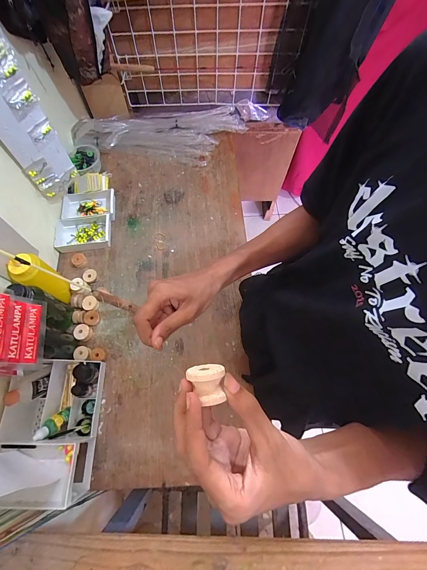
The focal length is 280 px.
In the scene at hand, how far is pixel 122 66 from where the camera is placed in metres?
0.778

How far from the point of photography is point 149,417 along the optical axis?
0.605 m

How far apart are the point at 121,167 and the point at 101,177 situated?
7.3cm

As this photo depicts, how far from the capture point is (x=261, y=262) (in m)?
0.426

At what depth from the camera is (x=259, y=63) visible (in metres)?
0.807

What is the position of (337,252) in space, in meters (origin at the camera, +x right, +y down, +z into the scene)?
(0.134, -0.037, 0.315)

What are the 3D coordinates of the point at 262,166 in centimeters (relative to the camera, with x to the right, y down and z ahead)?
(20.9, -51.4, 118.7)

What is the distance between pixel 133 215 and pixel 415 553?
0.843 metres

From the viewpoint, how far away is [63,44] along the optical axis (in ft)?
1.895

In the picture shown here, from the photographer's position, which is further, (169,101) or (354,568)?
(169,101)

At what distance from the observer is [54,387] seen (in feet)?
1.974

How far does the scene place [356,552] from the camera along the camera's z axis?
47.2 cm

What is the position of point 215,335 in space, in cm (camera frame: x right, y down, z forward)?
(0.4, 11.2, 66.5)

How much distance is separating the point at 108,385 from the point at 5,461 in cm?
20.8

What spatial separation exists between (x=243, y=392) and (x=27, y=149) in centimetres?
62.2

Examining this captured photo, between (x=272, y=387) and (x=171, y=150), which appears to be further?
(x=171, y=150)

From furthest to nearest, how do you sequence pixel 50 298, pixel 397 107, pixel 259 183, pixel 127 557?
pixel 259 183
pixel 50 298
pixel 127 557
pixel 397 107

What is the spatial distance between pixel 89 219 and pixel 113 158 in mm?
225

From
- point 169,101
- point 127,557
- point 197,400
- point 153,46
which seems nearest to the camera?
point 197,400

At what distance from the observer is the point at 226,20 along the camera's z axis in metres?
0.711

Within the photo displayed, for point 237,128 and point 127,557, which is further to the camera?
point 237,128

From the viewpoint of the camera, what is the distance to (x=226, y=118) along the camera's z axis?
83.9 cm

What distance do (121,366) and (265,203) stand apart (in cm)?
114.3
